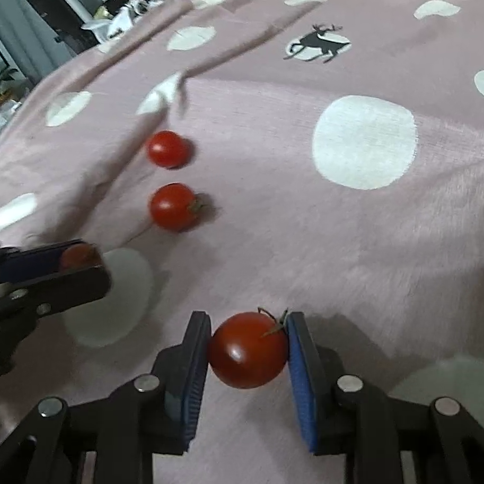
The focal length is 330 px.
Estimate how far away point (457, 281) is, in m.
0.13
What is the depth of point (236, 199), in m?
0.21
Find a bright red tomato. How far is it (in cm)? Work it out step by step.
Location: (174, 206)
Edge pixels: (154, 223), (194, 193)
Span in pixels = √((194 - 154)² + (223 - 193)²) = 50 px
True span ≈ 3.1 cm
Distance = focal length · true span / span in pixels = 330 · 3.1 / 50 = 20.5 cm
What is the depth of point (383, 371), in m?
0.12
